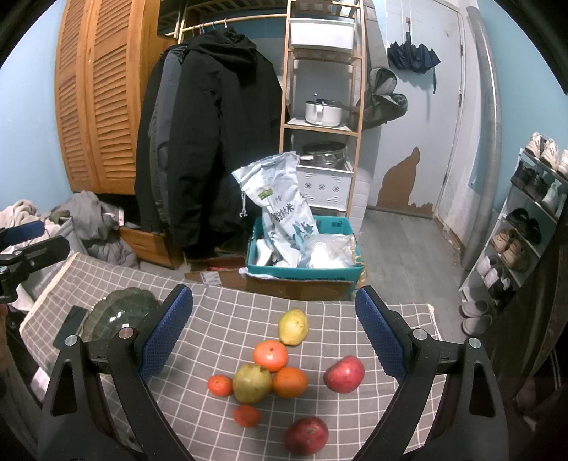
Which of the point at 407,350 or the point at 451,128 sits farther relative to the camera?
the point at 451,128

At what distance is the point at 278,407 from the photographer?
0.297 m

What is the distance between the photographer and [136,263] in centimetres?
100.3

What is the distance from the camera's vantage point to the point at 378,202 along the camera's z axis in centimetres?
163.1

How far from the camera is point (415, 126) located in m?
1.231

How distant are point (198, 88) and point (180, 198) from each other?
0.353 metres

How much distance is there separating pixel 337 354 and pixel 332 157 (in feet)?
2.420

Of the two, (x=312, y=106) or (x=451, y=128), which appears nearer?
(x=312, y=106)

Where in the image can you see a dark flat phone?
(69,326)

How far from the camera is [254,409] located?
10.56 inches

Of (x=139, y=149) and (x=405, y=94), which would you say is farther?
(x=405, y=94)

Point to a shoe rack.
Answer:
(525, 231)

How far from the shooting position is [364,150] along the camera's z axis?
3.280 feet

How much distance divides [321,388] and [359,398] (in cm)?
8.1

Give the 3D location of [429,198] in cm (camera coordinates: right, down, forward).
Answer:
(130.7, -26.6, 150.6)

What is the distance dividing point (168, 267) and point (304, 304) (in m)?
0.852

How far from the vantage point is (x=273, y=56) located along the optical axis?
821mm

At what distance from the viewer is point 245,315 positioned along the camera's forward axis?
0.460 metres
